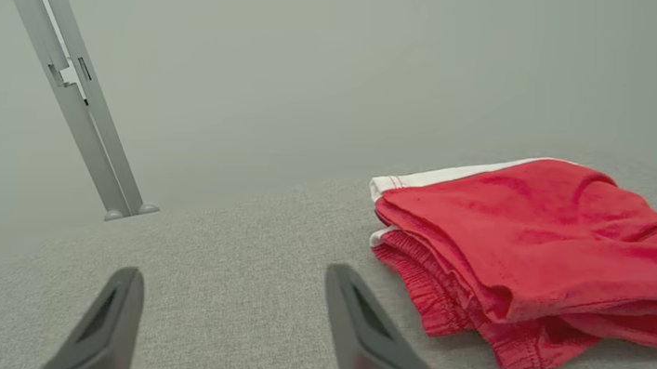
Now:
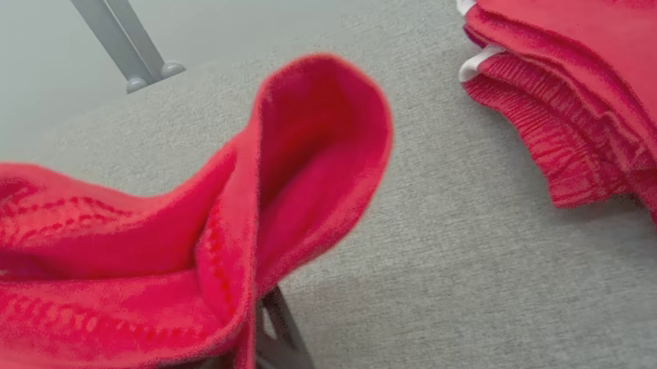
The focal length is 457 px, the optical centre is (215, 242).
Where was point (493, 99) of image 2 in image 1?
[391, 260]
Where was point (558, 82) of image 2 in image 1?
[428, 251]
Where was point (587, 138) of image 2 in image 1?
[445, 288]
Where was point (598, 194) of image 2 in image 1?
[453, 328]
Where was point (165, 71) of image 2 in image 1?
[142, 209]
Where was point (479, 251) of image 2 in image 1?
hidden
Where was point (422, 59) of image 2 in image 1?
[347, 228]
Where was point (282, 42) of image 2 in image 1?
[246, 201]
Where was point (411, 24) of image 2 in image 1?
[342, 204]
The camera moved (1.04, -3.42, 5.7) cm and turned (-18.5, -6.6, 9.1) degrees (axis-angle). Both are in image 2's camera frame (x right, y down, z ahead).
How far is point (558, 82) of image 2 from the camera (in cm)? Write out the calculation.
Same point in image 1: (428, 251)
Lens distortion: too large to triangulate
Depth by eye ≈ 16.9 cm
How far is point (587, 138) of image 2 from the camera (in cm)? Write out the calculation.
Same point in image 1: (445, 288)
Lens distortion: too large to triangulate
Depth by eye ≈ 16.0 cm
